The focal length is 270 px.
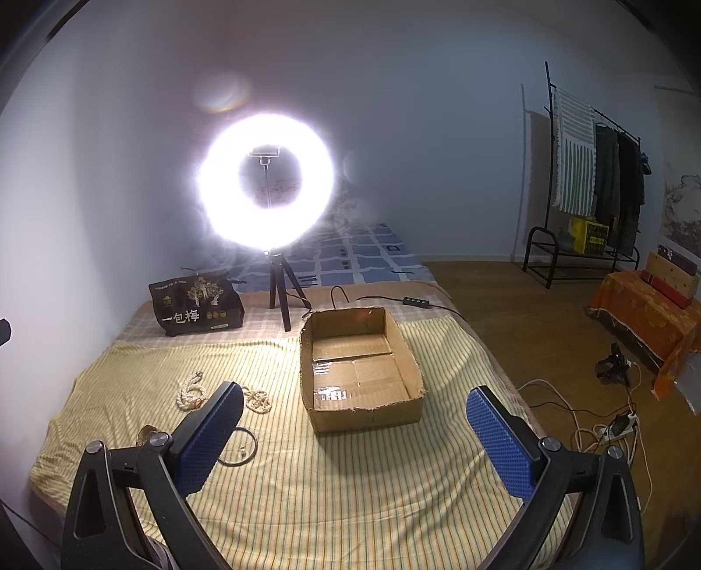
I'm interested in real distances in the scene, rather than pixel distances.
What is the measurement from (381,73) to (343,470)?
2047 mm

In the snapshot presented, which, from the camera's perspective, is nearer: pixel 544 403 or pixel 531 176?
pixel 544 403

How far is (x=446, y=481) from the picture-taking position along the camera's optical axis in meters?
0.280

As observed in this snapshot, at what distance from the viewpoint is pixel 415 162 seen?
1.643 meters

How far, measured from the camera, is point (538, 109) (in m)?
1.371

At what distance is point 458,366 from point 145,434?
0.581 metres

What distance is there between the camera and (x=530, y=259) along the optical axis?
193.8cm

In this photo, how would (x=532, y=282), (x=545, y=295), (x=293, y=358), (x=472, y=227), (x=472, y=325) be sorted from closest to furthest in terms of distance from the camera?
(x=293, y=358)
(x=472, y=325)
(x=545, y=295)
(x=532, y=282)
(x=472, y=227)

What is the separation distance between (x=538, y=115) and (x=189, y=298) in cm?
260.6

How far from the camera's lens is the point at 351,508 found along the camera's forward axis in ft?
0.853

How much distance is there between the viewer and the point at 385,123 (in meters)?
1.500

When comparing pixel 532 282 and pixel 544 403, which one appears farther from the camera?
pixel 532 282

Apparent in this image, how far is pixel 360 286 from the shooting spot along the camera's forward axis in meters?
0.816

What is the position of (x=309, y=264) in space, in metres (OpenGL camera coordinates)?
(-0.168, 0.161, -1.056)

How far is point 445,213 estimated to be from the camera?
1833mm

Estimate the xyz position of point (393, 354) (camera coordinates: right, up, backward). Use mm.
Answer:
(79, -96, -512)

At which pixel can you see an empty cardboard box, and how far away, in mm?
(364,412), 334 mm

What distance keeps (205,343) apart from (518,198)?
227.9 cm
